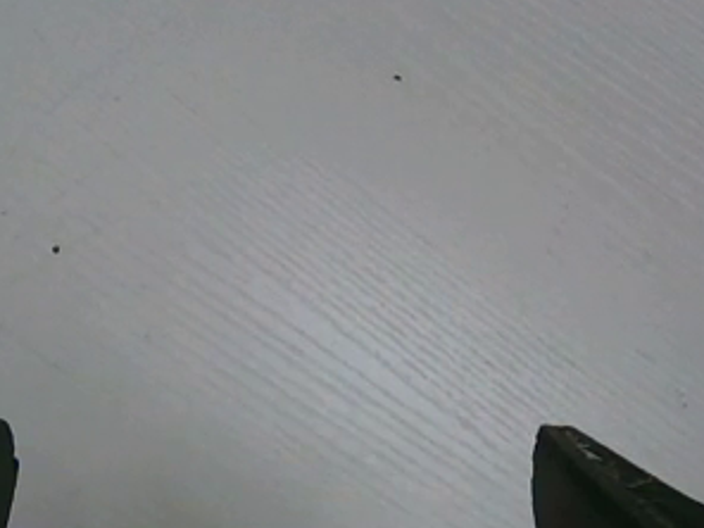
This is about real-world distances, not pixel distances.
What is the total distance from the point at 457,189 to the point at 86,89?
114 mm

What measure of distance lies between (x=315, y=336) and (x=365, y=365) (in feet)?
0.054

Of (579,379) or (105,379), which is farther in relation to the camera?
(579,379)

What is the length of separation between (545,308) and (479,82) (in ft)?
0.242

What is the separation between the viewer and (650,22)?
0.317 m

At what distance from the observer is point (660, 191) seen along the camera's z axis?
0.990ft

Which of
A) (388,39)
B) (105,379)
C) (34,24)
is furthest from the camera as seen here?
(388,39)

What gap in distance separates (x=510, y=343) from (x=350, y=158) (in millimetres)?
73

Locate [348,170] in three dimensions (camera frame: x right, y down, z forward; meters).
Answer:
(-0.001, -0.028, 0.283)

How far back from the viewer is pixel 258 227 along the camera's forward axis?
0.894 ft

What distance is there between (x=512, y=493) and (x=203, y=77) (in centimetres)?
15.2

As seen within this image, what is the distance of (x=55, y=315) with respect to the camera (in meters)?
0.254

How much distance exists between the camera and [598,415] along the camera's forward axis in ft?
0.913

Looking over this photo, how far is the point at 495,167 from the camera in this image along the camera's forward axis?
293 millimetres

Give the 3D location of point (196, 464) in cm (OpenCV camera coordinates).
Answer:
(-4.3, 5.5, 25.1)

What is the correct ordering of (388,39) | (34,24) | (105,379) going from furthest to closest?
(388,39) → (34,24) → (105,379)

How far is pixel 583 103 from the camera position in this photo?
0.304 meters

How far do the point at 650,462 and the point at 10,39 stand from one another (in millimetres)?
226

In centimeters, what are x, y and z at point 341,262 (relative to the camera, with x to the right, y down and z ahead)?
(-0.3, 0.0, 27.5)

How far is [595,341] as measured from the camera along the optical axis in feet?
0.933

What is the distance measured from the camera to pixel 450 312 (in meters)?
0.277

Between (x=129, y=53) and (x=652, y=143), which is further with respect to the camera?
(x=652, y=143)
